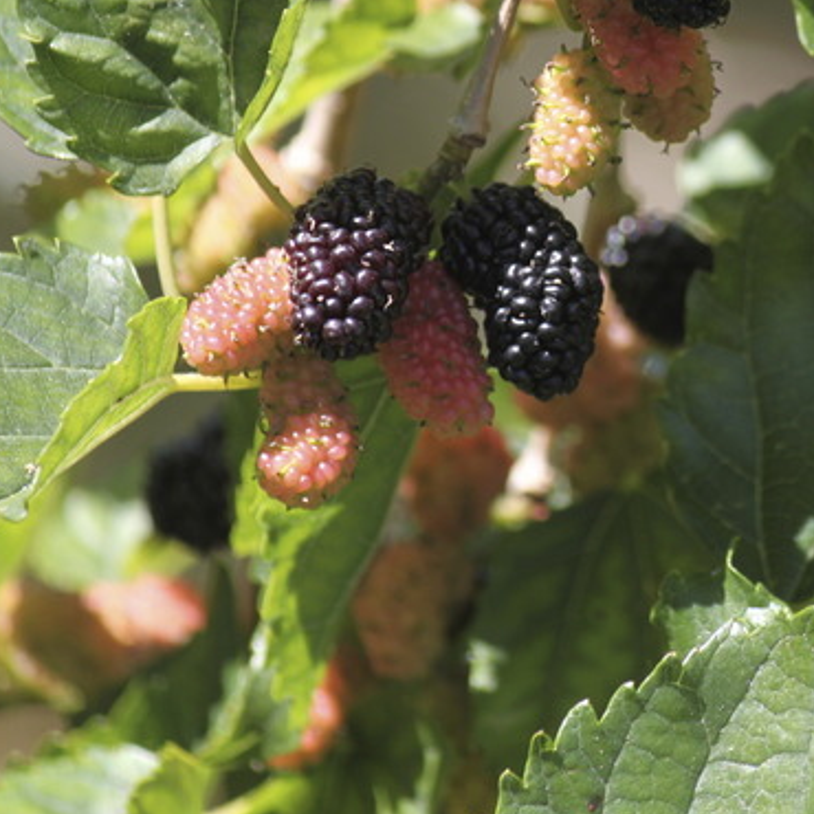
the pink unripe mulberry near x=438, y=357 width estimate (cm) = 1
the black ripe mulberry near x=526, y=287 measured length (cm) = 2
